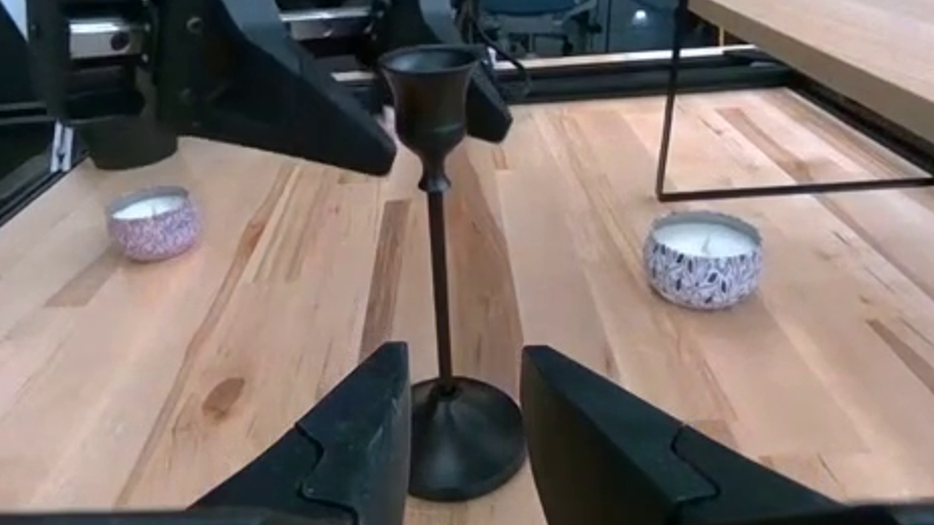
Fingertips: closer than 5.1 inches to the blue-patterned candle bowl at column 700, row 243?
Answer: no
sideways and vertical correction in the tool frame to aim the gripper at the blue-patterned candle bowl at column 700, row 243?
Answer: right 5.8 inches, down 2.6 inches
